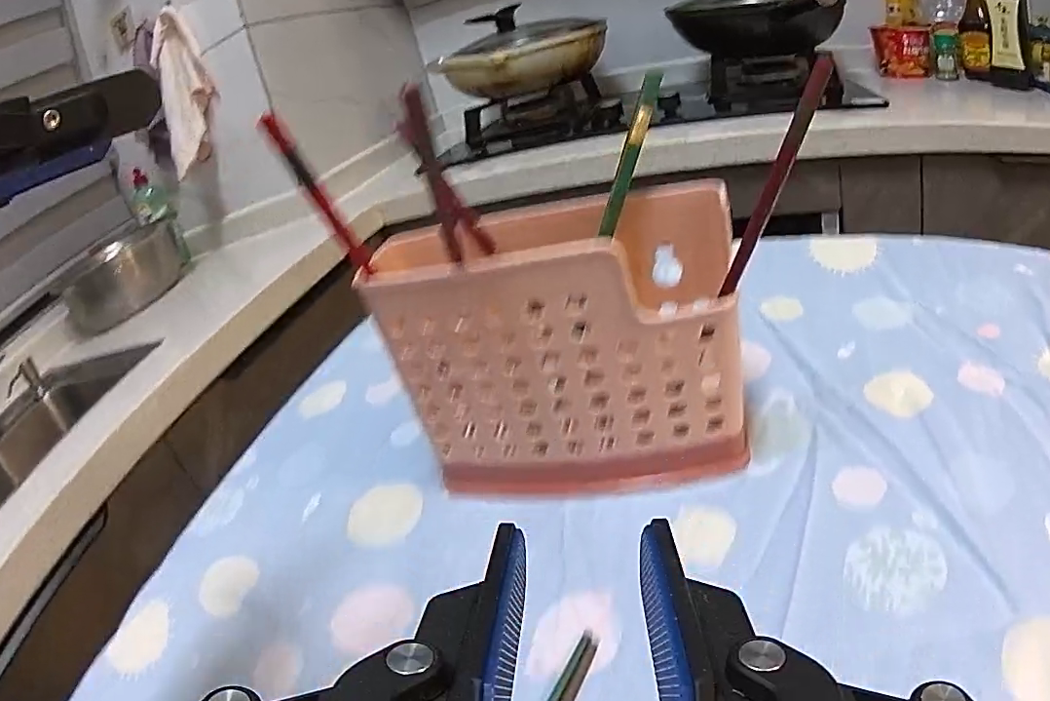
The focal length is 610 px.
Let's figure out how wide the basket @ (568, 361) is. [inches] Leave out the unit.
7.0

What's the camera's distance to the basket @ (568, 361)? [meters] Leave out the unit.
0.289

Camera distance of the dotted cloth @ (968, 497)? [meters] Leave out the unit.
0.263

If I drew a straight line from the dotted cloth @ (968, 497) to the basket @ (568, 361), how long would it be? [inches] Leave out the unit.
8.6

